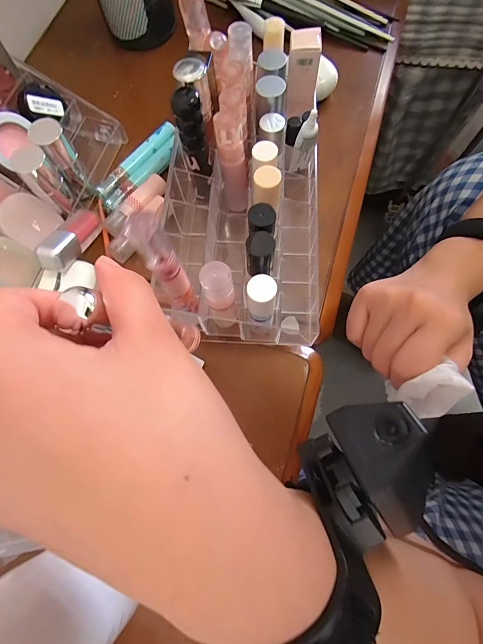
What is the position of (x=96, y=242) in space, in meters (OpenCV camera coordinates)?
(-0.136, -0.074, 0.310)

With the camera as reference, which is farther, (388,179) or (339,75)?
(388,179)

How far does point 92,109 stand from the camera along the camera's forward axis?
315 millimetres

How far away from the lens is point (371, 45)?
376 millimetres

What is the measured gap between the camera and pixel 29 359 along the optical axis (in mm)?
84

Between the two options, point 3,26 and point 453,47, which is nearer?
point 3,26

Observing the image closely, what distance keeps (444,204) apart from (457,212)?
0.072 feet

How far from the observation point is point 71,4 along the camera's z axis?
36.3 cm

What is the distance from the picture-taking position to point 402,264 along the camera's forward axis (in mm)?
461

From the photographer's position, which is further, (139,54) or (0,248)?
(139,54)

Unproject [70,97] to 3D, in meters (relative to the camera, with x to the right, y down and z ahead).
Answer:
(-0.158, -0.209, 0.308)

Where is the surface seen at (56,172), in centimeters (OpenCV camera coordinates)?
(-15.4, -12.4, 27.6)

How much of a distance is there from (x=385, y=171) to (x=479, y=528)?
2.131 feet

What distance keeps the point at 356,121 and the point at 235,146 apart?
0.189 meters

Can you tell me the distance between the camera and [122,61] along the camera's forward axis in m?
0.409

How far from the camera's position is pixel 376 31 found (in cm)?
37.6

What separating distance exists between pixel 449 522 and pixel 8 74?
1.749 feet

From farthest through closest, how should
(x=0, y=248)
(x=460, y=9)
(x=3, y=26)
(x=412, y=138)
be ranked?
(x=412, y=138), (x=460, y=9), (x=3, y=26), (x=0, y=248)

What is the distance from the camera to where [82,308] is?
0.126m

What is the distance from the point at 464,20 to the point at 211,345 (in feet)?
1.928

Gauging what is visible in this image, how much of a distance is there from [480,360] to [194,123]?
1.406 feet

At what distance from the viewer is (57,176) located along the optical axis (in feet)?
0.910

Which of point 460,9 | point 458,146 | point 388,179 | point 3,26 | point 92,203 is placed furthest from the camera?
point 388,179
